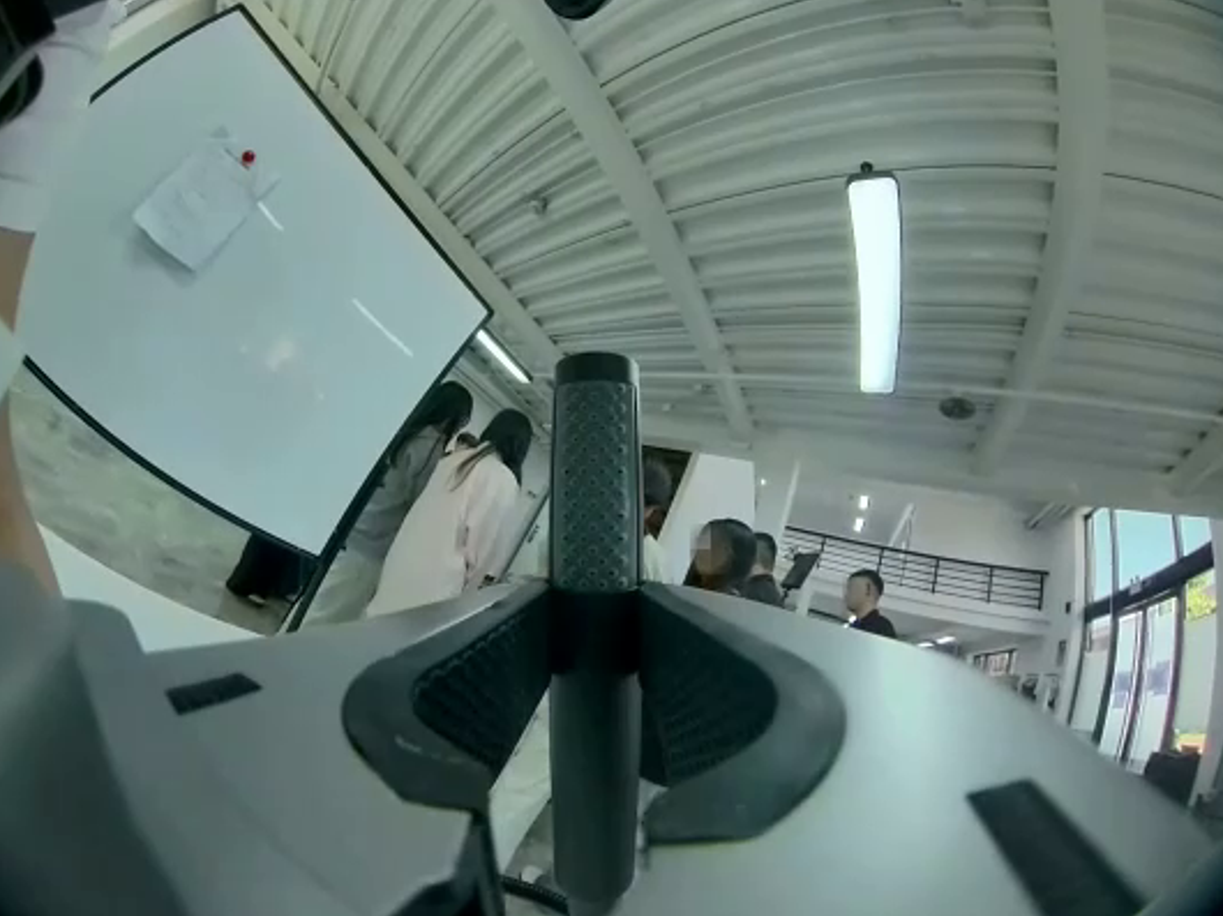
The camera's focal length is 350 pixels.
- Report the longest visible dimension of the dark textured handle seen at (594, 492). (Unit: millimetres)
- 70 millimetres
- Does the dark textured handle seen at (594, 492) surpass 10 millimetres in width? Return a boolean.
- true
